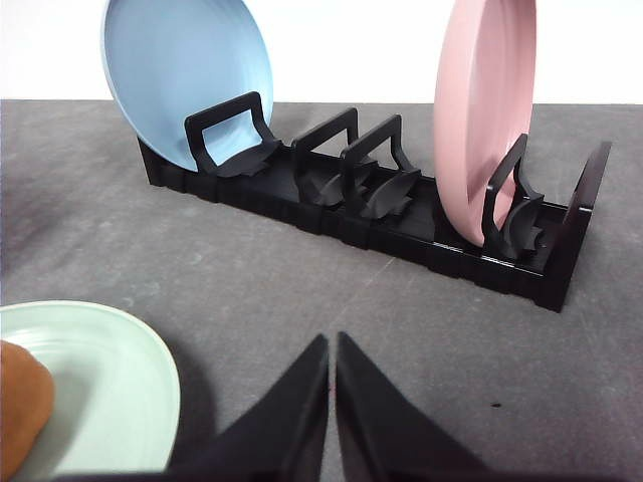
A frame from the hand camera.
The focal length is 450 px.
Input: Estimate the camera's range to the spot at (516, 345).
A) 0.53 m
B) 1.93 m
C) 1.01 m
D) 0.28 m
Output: D
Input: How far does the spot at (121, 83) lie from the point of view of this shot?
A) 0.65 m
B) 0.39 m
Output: B
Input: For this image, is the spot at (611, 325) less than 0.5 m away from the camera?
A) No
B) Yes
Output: B
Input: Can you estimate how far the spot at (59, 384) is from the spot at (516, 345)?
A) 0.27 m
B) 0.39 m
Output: A
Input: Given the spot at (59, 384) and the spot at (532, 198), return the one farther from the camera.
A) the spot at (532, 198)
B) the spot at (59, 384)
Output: A
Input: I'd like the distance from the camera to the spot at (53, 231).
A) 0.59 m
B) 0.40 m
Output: B
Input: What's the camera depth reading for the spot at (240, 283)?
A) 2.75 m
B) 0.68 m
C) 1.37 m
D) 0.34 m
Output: D
